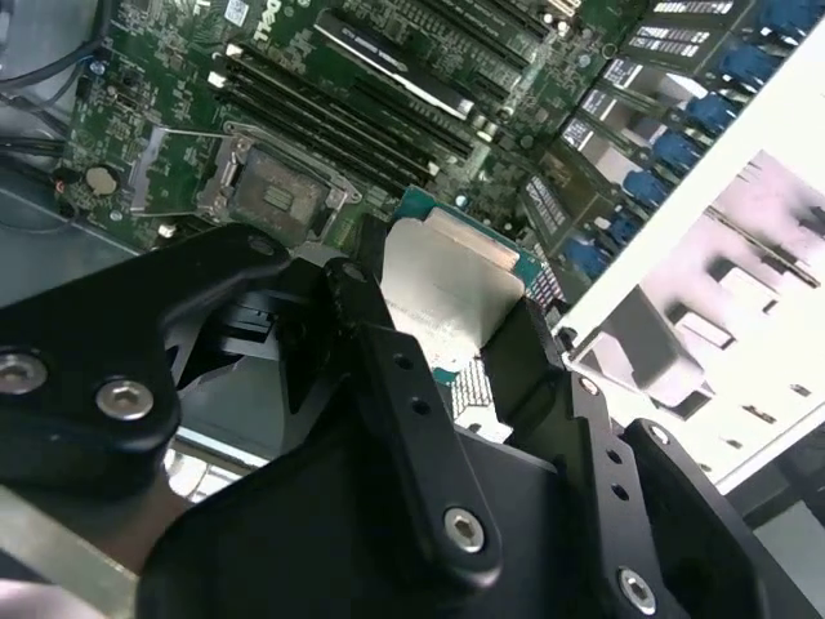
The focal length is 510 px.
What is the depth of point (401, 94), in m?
0.330
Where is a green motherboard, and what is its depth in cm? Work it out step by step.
Location: (285, 116)
Endpoints: (71, 125), (563, 125)
Size in the image = 563 - 71 = 492 px
Physical size ≈ 33.4 cm
Distance = focal length × physical size / size in the image = 510 × 33.4 / 492 = 34.6 cm
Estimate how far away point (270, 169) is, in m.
0.355
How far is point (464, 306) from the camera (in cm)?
14.9
